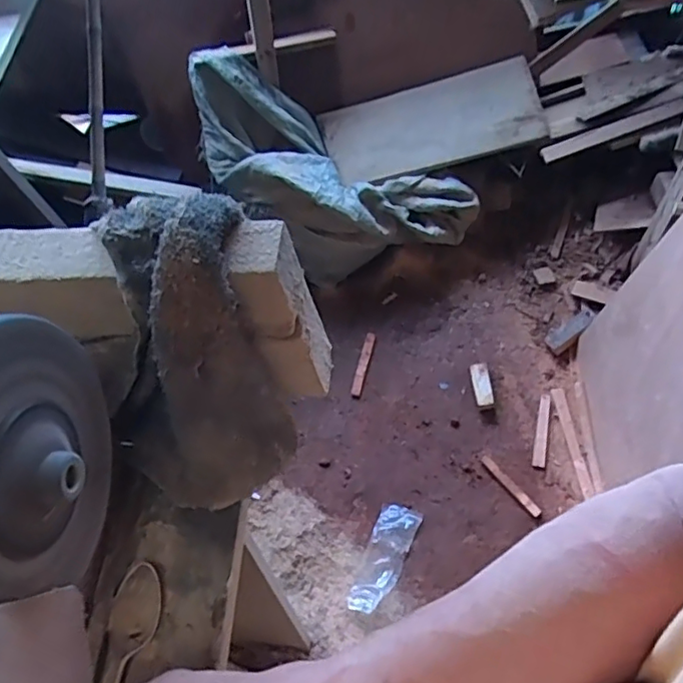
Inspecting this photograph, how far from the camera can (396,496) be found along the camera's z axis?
1416 mm

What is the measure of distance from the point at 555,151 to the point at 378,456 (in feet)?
2.954

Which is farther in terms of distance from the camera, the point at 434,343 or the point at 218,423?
the point at 434,343

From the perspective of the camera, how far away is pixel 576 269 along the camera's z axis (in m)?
1.647

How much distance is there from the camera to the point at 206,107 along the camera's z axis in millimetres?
1542

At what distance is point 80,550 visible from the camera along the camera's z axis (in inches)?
12.32

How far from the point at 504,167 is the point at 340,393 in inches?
29.18

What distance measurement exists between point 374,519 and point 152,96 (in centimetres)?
130.7

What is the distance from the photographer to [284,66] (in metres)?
1.550

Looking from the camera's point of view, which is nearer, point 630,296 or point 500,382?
point 630,296

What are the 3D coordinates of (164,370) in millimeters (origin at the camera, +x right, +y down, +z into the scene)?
(-104, 17, 350)

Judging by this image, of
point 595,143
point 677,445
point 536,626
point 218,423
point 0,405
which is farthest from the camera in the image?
point 595,143

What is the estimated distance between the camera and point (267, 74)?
154.8cm

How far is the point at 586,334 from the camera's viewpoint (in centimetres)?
154.3

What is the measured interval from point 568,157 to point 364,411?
838 millimetres

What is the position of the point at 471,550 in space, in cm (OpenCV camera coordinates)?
(29.6, 47.7, 136.0)

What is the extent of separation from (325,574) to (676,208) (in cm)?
113.0

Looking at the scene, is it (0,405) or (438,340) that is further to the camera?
(438,340)

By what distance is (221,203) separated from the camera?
36.6 centimetres

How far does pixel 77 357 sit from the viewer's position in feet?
1.037

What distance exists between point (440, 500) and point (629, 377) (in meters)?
0.509

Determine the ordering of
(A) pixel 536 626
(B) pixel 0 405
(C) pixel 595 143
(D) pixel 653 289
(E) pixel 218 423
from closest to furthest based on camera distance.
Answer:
(B) pixel 0 405, (A) pixel 536 626, (E) pixel 218 423, (D) pixel 653 289, (C) pixel 595 143

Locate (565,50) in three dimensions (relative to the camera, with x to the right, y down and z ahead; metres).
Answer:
(0.637, -0.827, 1.693)
